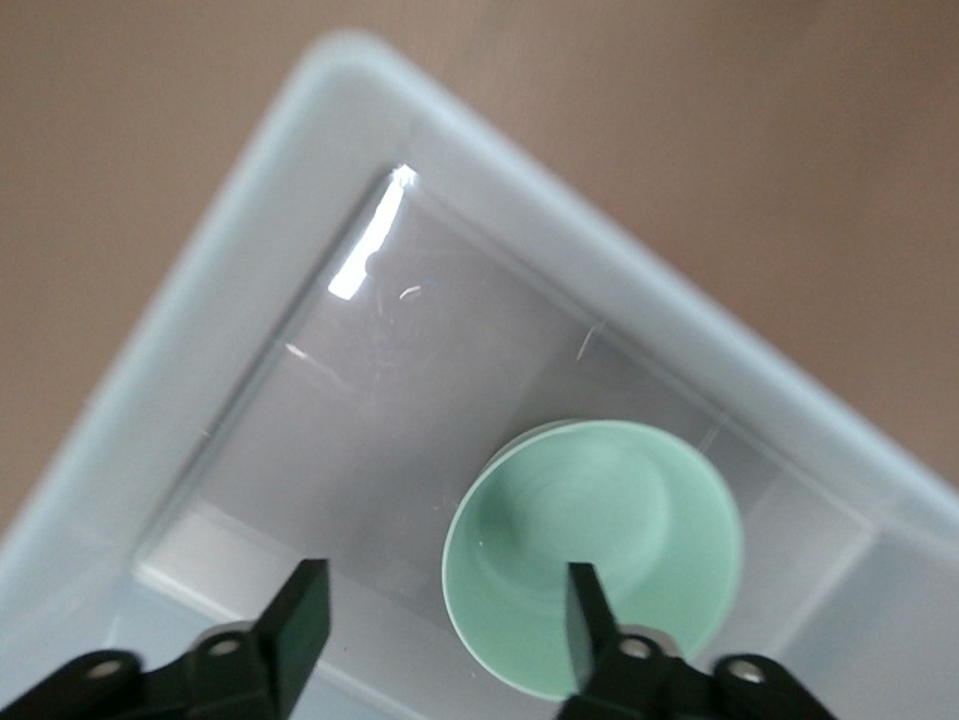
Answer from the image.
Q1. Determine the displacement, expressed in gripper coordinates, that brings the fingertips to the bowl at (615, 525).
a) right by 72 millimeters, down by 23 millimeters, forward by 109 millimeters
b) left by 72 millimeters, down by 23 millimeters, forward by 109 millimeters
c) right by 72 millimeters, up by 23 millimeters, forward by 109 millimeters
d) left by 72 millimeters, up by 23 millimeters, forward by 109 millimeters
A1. a

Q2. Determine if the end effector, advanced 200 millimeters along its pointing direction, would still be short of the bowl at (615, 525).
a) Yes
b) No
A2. b

